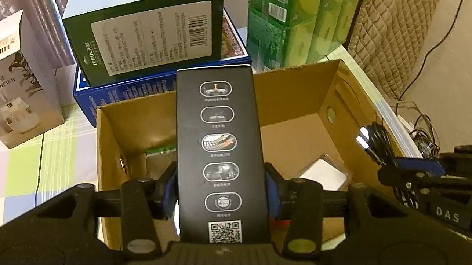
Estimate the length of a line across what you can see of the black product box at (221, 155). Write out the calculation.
Physical span ≈ 3.9 cm
Edge pixels: (177, 158), (262, 153)
Apparent span = √((262 - 177)² + (158 - 153)²) = 85 px
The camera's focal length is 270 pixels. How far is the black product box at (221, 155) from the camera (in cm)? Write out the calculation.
Distance = focal length · physical span / apparent span = 270 · 3.9 / 85 = 12.4 cm
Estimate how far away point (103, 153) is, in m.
0.27
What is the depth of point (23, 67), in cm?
31.5
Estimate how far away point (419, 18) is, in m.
0.66
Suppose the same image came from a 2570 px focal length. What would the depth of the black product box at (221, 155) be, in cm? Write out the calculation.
Distance = focal length · physical span / apparent span = 2570 · 3.9 / 85 = 117.9 cm
